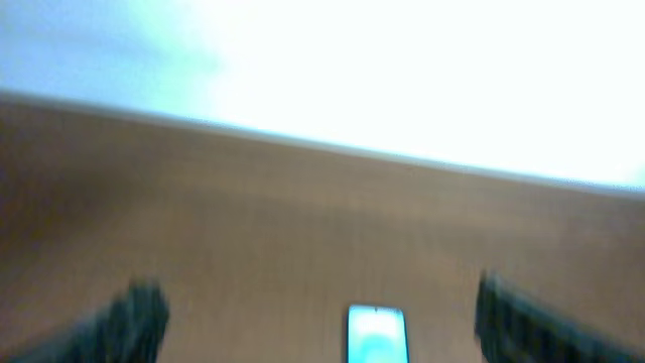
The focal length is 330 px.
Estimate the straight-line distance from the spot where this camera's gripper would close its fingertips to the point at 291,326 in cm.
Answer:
33.1

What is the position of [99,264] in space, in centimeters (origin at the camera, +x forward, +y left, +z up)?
(40.3, 27.8, -10.3)

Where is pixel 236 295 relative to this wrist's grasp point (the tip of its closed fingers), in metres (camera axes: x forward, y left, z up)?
(0.310, 0.107, -0.107)

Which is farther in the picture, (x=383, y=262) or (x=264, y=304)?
(x=383, y=262)

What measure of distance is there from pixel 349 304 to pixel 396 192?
0.203 metres

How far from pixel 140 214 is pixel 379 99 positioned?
40.9 cm

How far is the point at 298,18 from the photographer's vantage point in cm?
45.8

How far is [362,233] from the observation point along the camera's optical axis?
1.584ft

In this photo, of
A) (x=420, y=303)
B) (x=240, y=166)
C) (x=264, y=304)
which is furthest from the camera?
(x=240, y=166)

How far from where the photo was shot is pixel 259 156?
1.771 ft

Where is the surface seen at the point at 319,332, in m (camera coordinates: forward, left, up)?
(0.394, 0.004, -0.181)

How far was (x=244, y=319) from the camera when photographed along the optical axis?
15.37 inches

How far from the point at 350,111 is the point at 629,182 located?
56.6 centimetres

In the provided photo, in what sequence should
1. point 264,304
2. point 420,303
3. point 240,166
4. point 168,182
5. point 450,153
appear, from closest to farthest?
point 264,304
point 420,303
point 168,182
point 240,166
point 450,153

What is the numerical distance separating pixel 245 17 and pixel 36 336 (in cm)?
46.1

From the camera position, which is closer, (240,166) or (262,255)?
(262,255)

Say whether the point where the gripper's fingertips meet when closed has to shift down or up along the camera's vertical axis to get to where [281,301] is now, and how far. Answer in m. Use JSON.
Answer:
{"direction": "down", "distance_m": 0.116}

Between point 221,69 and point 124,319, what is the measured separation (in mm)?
519

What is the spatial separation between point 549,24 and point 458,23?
4.75 inches

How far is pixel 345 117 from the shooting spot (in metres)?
0.594

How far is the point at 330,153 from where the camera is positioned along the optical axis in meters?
0.566

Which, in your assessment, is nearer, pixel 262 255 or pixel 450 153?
pixel 262 255

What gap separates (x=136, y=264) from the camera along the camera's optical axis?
41.0 cm

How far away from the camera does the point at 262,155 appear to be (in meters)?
0.542

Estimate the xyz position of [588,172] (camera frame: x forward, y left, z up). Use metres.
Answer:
(0.630, -0.516, 0.018)

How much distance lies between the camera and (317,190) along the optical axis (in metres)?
0.518

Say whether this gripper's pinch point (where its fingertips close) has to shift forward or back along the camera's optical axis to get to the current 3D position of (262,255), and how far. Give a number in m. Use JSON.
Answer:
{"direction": "forward", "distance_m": 0.346}
